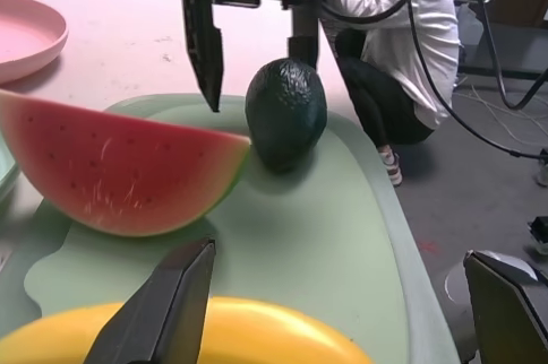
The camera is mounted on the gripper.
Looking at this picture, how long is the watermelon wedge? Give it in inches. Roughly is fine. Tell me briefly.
Roughly 4in at its longest.

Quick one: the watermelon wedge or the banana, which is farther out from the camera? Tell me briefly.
The watermelon wedge lies farther out.

